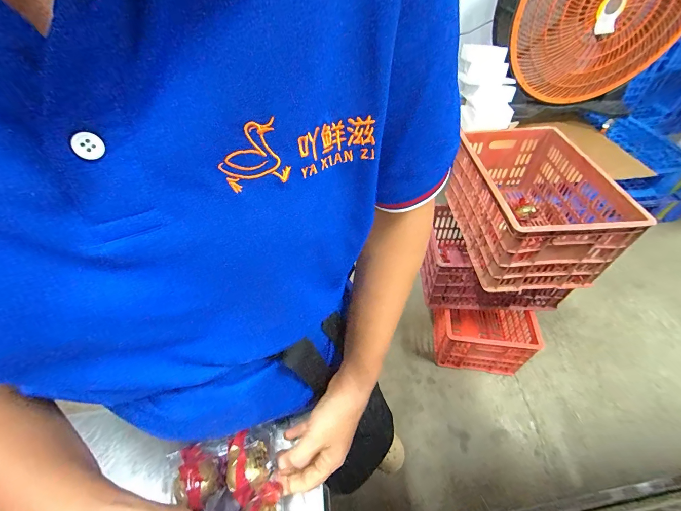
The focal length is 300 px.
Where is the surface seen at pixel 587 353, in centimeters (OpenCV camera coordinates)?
(92.8, 36.6, 111.1)

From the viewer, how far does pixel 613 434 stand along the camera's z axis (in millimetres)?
986

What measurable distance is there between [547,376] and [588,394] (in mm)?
118

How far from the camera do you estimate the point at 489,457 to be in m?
0.935

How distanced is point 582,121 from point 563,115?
0.118m

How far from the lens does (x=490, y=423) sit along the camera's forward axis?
100.7cm

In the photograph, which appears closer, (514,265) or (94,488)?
(94,488)

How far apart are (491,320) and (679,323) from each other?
0.679 m

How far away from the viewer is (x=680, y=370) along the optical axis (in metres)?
1.061

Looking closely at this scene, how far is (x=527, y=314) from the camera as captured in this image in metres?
1.022

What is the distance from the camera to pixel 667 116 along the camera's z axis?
163.2cm

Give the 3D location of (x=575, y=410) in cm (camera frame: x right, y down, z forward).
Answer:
(78.0, 51.5, 98.0)

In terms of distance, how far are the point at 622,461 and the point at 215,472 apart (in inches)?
48.51

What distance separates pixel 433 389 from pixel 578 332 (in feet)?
2.084

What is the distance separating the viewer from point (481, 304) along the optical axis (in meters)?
1.025

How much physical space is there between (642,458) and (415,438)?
0.689m

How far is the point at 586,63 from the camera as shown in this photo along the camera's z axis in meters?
1.416

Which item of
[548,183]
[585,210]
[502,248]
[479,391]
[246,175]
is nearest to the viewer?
[246,175]

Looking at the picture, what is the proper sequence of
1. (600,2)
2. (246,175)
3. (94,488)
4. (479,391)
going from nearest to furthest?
1. (246,175)
2. (94,488)
3. (479,391)
4. (600,2)

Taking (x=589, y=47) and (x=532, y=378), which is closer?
(x=532, y=378)

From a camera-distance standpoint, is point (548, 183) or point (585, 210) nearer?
point (585, 210)

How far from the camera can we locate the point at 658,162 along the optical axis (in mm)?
1493

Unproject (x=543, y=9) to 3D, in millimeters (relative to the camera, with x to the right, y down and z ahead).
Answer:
(906, -1094, 1318)
